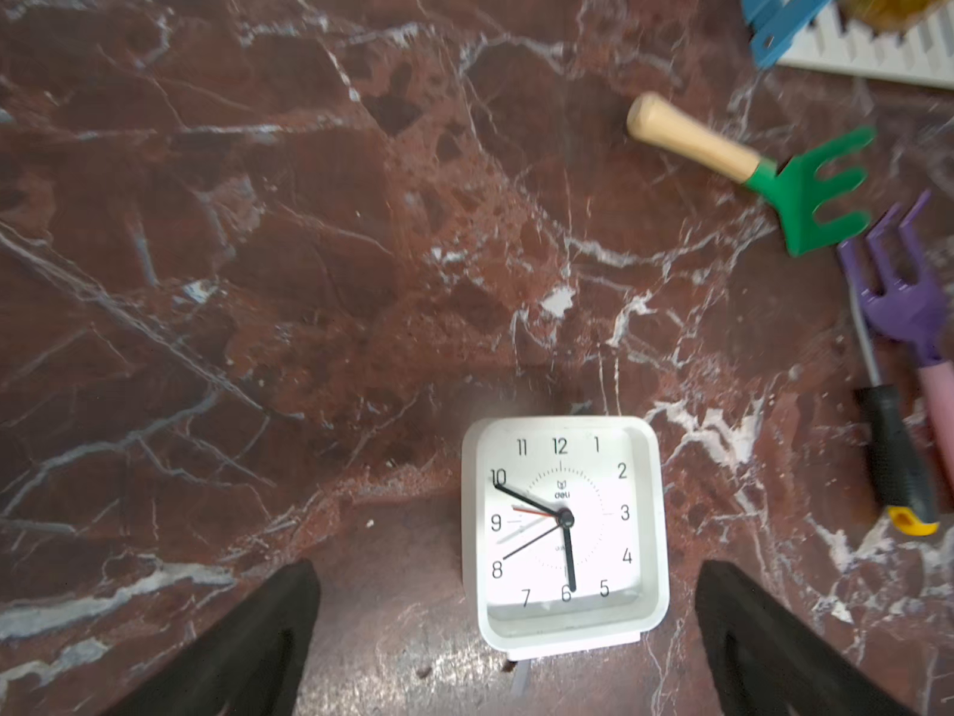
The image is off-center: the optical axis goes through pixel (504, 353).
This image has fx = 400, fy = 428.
Quick one: the alarm relative to the gripper fingertips, in m, axes x right, y down, z forward?
Answer:
(0.025, 0.013, 0.077)
